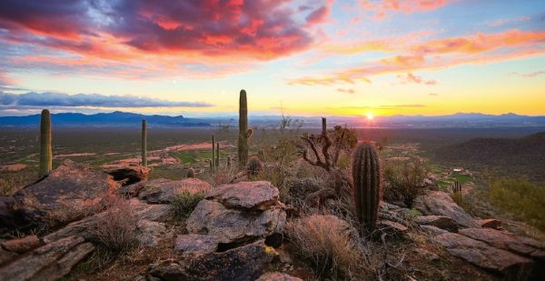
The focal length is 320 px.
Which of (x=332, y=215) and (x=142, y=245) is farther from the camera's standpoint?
(x=332, y=215)

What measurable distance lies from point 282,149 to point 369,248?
550 centimetres

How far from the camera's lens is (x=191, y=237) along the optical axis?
16.7 feet

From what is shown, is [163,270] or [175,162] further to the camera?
[175,162]

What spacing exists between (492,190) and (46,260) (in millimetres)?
7655

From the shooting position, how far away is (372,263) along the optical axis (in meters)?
4.64

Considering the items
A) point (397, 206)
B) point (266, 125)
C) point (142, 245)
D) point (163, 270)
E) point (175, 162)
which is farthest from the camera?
point (175, 162)

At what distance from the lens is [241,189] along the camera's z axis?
626 centimetres

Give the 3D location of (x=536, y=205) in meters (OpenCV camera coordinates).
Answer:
(4.38, 1.07, 5.37)

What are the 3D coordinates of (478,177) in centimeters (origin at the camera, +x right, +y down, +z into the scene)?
(1755, 318, 2759)

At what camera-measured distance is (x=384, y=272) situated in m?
4.54

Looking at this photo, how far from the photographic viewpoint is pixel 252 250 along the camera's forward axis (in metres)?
4.55

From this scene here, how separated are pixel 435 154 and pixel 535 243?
155 ft

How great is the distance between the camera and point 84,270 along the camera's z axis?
4.52 meters

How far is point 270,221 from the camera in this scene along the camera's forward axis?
5.37 m

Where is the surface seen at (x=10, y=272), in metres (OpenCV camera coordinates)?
(-3.27, 1.64, 4.04)

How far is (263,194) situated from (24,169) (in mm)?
37640

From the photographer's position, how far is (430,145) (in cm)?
6225

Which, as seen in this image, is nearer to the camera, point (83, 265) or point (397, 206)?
point (83, 265)

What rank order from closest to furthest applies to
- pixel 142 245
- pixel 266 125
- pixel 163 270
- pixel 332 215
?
pixel 163 270 → pixel 142 245 → pixel 332 215 → pixel 266 125

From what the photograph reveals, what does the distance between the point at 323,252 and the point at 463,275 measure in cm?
205

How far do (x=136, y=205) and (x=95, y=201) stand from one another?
2.48ft

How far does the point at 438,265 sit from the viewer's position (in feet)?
16.2
